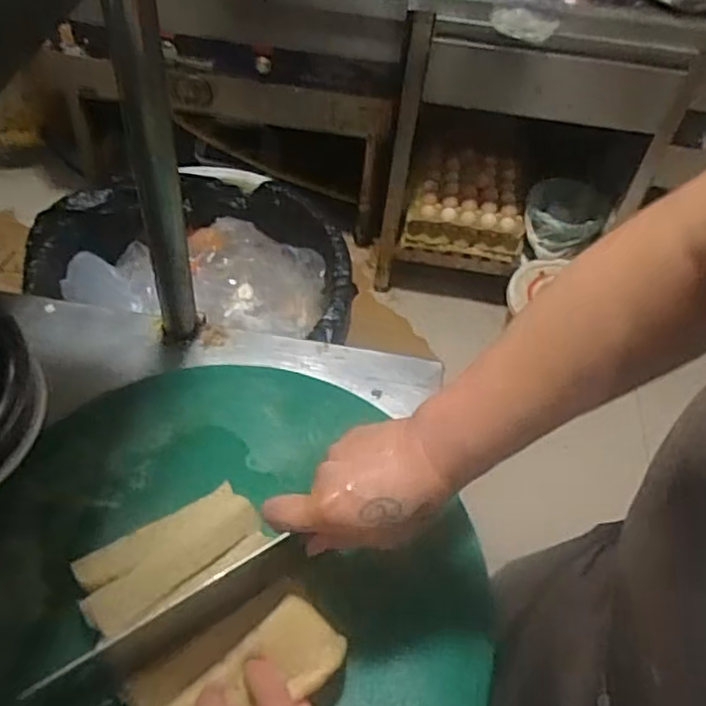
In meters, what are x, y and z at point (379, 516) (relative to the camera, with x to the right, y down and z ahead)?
(0.016, 0.101, 0.427)

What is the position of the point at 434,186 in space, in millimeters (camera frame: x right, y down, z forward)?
(217, -448, 1809)

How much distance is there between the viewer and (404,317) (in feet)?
6.355

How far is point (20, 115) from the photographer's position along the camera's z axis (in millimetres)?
2134

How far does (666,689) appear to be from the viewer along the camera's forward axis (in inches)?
8.85

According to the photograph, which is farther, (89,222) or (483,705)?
(89,222)

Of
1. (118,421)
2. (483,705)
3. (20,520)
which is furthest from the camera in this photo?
(118,421)

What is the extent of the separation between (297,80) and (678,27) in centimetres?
85.8

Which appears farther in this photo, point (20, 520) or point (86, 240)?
point (86, 240)

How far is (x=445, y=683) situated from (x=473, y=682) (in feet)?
0.069

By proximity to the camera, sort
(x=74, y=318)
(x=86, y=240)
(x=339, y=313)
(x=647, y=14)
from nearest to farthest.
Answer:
(x=74, y=318) < (x=339, y=313) < (x=86, y=240) < (x=647, y=14)

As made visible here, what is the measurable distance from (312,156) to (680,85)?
3.265 feet

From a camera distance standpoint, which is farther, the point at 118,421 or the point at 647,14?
the point at 647,14

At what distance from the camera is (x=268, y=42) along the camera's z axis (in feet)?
5.496

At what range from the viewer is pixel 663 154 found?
1.616 m

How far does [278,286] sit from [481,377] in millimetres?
828

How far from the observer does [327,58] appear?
1633mm

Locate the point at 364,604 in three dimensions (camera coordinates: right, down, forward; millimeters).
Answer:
(9, 195, 538)

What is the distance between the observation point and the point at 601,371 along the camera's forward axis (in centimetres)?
37.6

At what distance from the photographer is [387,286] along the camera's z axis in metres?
2.015

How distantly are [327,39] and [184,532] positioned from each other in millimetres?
1472

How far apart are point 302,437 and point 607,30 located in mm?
1121

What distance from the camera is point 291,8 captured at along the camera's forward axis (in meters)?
1.582
